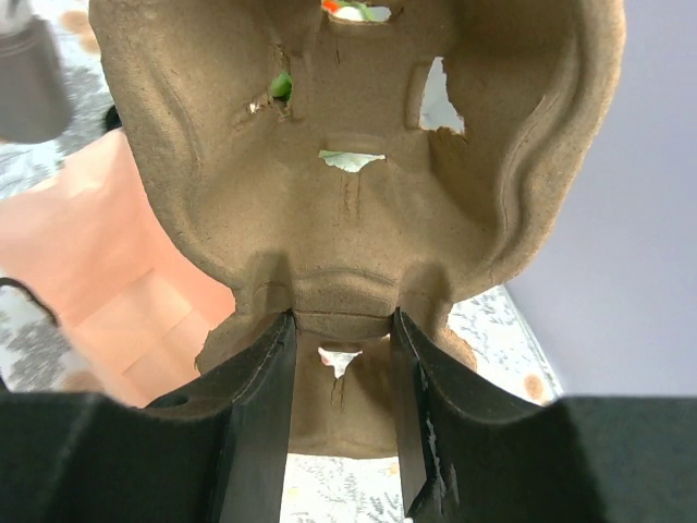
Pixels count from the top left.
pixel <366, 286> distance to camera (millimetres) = 133
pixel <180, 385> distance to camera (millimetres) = 485
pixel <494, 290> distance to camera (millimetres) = 698
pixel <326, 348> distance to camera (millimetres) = 155
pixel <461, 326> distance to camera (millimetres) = 650
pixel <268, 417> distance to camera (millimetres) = 89
